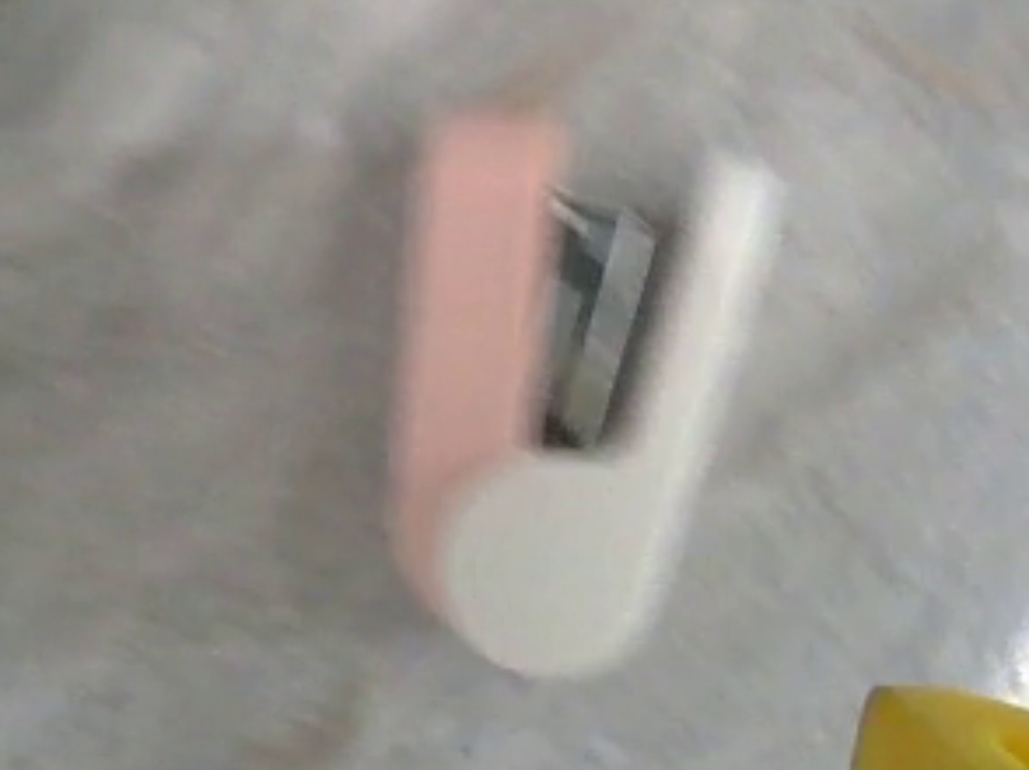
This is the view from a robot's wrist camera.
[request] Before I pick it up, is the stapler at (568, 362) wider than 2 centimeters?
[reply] yes
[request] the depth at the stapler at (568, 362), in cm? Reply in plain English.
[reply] The depth of the stapler at (568, 362) is 16.7 centimeters.
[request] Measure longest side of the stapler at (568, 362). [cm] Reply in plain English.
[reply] At its longest, the stapler at (568, 362) measures roughly 5.8 centimeters.
